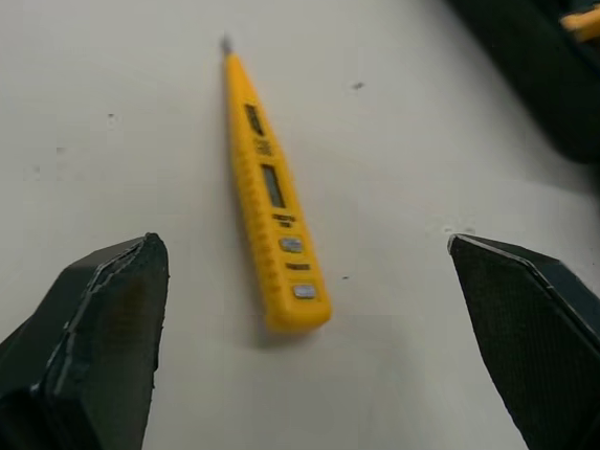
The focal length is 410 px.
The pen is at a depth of 0.12 meters.
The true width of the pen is 0.02 meters.
